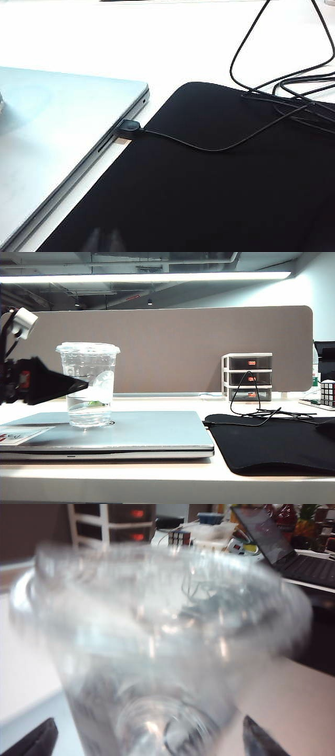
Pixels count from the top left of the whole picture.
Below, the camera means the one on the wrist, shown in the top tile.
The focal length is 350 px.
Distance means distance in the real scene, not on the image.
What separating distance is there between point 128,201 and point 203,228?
0.06 m

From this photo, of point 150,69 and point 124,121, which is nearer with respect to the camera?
point 124,121

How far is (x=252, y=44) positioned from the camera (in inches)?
17.91

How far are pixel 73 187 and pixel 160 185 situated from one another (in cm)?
7.9

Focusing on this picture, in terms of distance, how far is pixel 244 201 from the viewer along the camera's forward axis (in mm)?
258

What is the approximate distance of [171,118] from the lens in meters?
0.35

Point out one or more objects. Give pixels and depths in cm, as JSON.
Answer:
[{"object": "laptop", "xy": [36, 156], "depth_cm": 31.9}]

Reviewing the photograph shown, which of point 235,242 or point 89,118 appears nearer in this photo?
point 235,242

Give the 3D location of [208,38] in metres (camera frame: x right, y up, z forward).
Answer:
(0.057, 0.122, 0.494)

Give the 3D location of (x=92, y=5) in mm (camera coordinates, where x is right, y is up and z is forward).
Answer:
(-157, 253, 725)

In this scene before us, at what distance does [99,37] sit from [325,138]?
1.325 feet

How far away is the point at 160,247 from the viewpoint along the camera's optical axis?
0.24 meters

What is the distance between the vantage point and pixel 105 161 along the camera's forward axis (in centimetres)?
32.6

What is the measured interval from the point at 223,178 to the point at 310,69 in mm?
180

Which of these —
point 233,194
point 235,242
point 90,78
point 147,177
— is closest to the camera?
point 235,242

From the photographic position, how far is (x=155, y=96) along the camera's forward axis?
402 mm

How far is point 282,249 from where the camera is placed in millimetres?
226

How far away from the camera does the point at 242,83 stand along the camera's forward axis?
1.277 feet
